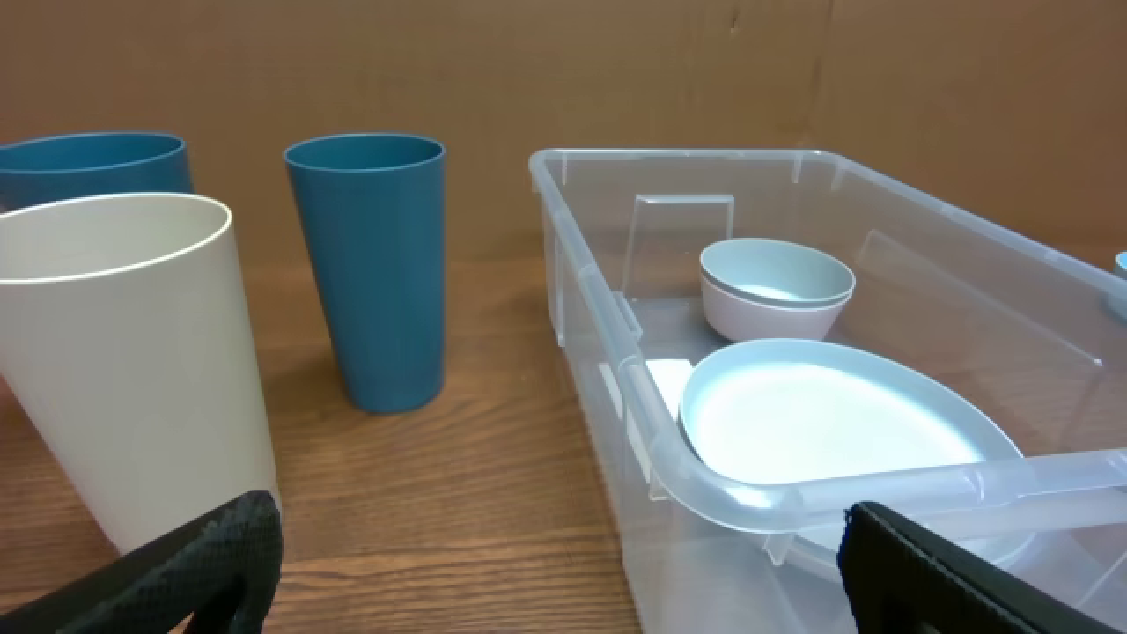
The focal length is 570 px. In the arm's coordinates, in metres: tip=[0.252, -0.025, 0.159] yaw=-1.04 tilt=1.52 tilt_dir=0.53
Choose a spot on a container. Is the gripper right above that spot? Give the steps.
Container: pixel (976, 307)
Spot straight below the gripper: below the image
Offset right in the image ≈ 0.263 m
Offset up in the image ≈ 0.252 m
Image right, in the arm's axes = (cos(yaw), sin(yaw)) = (cos(-1.04), sin(-1.04)) = (0.506, -0.862)
Image up, in the arm's axes = (-sin(yaw), cos(yaw)) = (0.862, 0.506)
Move = offset right · image right + offset up · image up = 0.263 · (0.506, -0.862) + 0.252 · (0.862, 0.506) = (0.350, -0.099) m
Goal = tip + move = (0.252, -0.025) + (0.350, -0.099) = (0.602, -0.124) m
Length of the move = √(0.350² + (-0.099)²) = 0.364 m
Lined up (within 0.02 m)? 0.364 ≥ 0.02, so no
